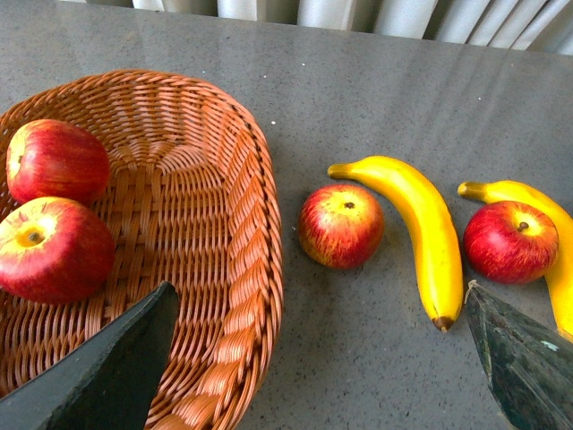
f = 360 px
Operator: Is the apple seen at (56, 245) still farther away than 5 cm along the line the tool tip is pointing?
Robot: Yes.
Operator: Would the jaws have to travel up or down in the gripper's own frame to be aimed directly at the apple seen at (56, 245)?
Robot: Down.
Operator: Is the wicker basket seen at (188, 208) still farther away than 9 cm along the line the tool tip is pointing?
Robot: Yes.
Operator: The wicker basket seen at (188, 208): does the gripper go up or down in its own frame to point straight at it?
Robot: Down.
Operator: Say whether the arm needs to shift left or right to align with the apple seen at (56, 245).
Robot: left
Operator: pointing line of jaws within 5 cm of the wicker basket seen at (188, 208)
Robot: No.
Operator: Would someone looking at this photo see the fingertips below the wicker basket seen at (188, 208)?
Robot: Yes.
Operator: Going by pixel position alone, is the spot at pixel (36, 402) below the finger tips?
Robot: Yes.
